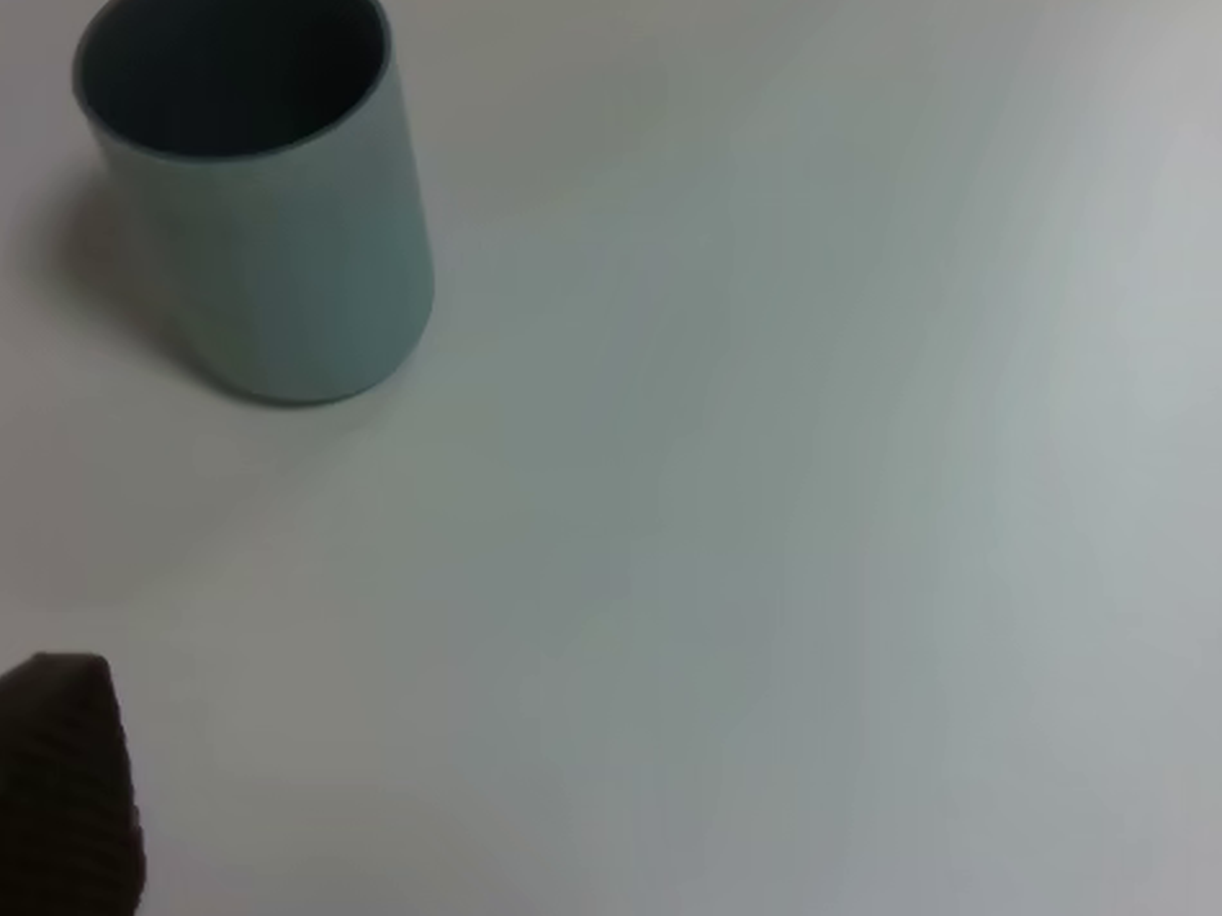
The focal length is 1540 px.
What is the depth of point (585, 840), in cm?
32.7
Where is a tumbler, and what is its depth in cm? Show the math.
Position in the image: (261, 163)
Endpoints: (135, 234), (405, 120)
Size in the image = sqrt((405 - 135)**2 + (234 - 120)**2) = 293 px
Actual size ~ 6.3 cm
Depth = focal length * actual size / size in the image = 1540 * 6.3 / 293 = 33.1 cm
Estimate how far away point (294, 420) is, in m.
0.394
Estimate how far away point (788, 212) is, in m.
0.446
